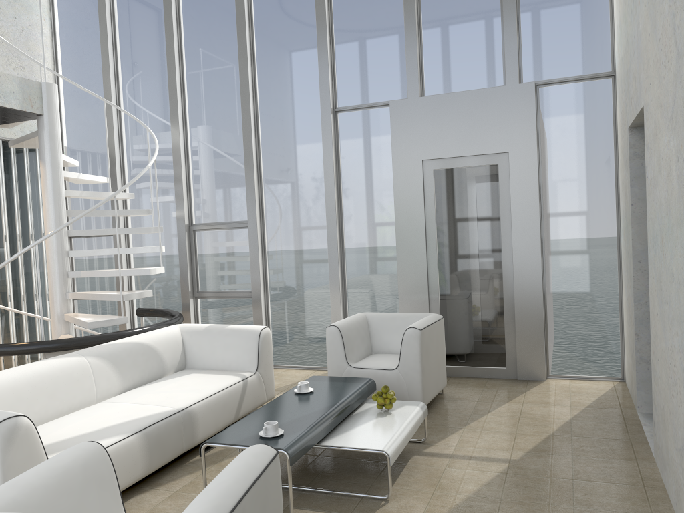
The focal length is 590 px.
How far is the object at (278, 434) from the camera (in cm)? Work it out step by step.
Edges: (258, 432), (283, 433)
Physical size ~ 13.3 cm
Apparent size = sqrt((283 - 258)**2 + (433 - 432)**2) = 25 px
Depth = focal length * physical size / apparent size = 590 * 13.3 / 25 = 313.9 cm
